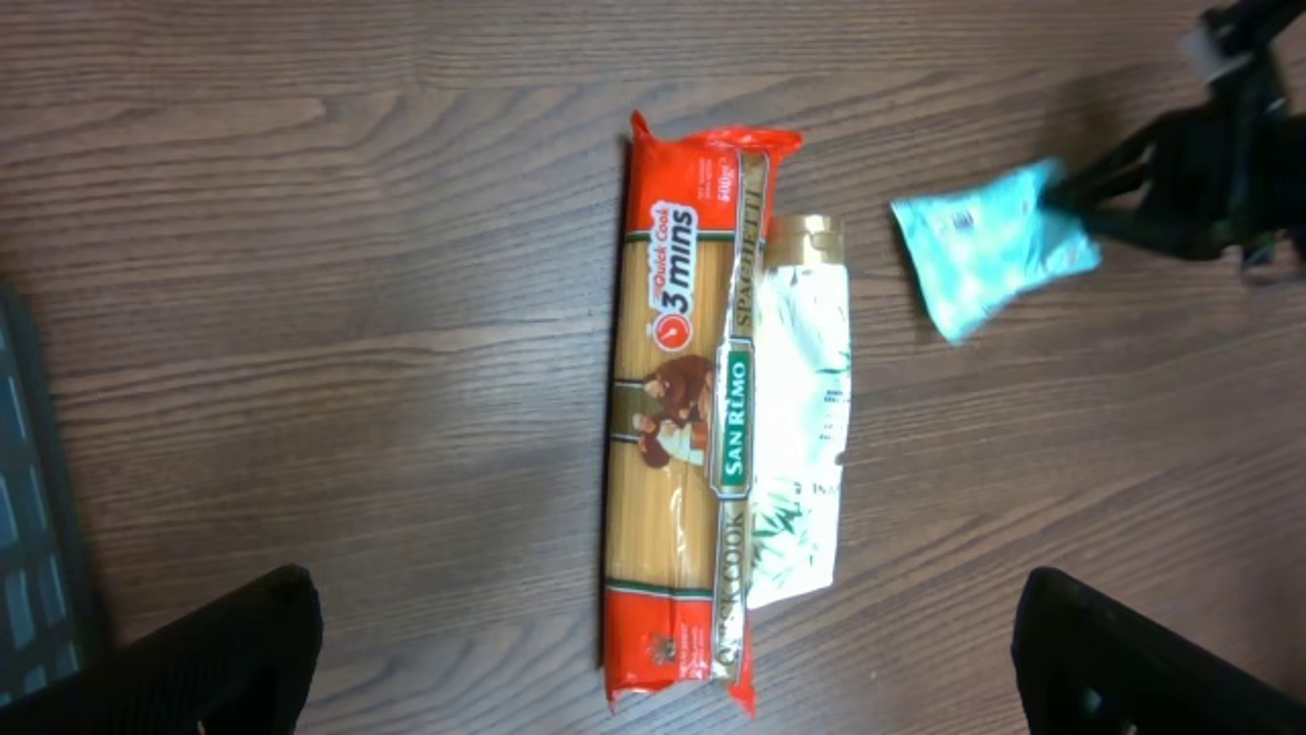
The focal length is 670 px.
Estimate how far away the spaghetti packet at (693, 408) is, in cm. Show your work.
Real span ≈ 28.7 cm
Edges: (671, 684), (717, 129)
Span in pixels = √((717 − 671)² + (684 − 129)²) = 557 px
Depth = focal length × real span / span in pixels = 670 × 28.7 / 557 = 34.5 cm
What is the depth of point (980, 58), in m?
0.423
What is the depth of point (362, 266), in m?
0.335
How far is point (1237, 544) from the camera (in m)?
0.475
